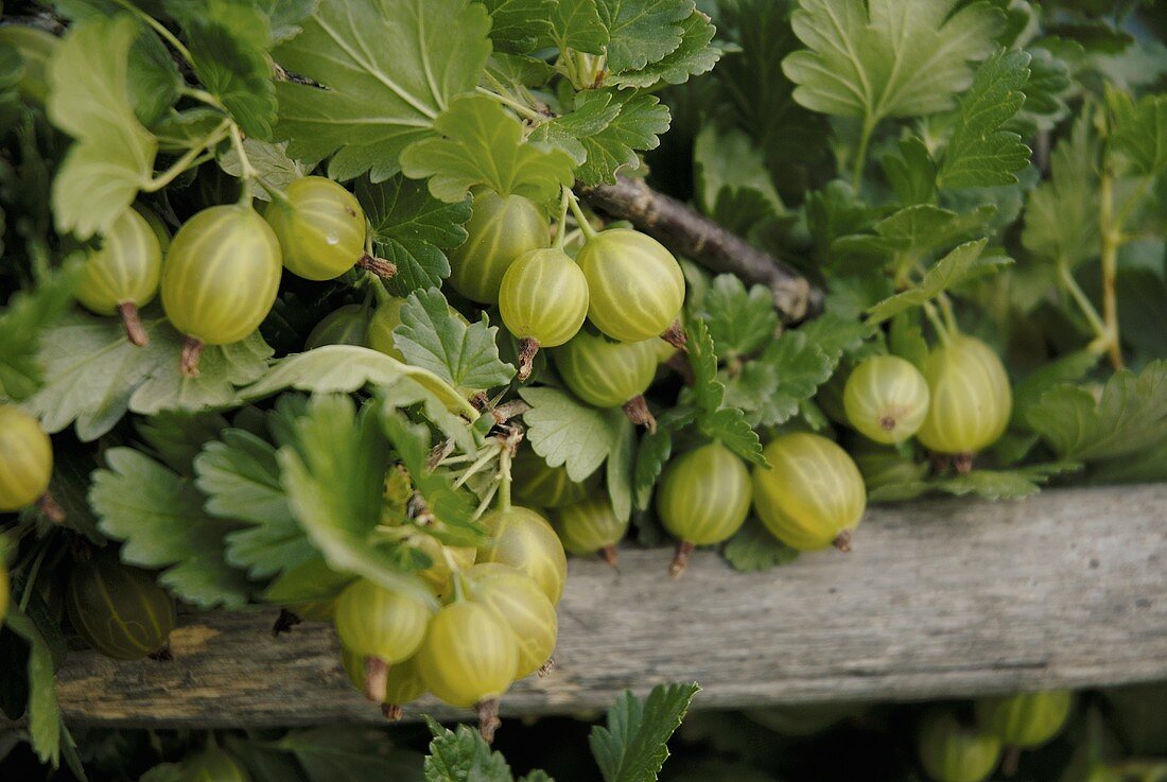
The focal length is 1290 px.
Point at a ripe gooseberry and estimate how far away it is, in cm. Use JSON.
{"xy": [220, 278], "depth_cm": 16.5}
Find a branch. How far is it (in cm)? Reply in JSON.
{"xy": [707, 242], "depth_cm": 22.7}
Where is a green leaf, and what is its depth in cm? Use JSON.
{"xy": [132, 372], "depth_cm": 17.4}
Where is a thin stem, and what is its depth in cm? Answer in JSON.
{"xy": [1110, 266], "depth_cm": 26.7}
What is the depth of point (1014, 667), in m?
0.231
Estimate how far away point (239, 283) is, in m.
0.166
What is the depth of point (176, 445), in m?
0.172
